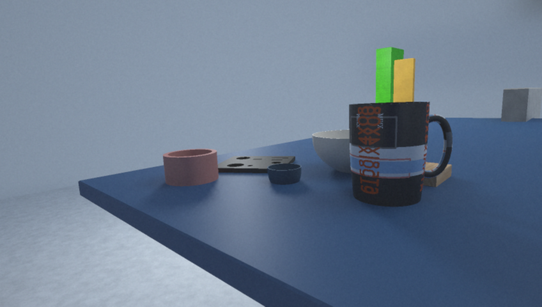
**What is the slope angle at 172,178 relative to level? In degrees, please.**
90°

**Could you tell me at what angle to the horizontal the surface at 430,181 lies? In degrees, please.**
90°

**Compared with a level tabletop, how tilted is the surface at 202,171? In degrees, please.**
90°

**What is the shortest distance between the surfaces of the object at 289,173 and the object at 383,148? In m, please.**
0.094m

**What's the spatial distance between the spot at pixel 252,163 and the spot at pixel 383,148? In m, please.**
0.317m

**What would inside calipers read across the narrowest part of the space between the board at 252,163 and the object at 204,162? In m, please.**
0.009m

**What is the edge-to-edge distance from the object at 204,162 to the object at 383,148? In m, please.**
0.233m

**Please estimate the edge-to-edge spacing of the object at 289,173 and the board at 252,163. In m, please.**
0.025m

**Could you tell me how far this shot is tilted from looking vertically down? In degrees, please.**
81°

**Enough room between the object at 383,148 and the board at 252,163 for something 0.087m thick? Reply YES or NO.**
YES

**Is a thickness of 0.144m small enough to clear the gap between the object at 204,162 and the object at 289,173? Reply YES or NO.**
NO

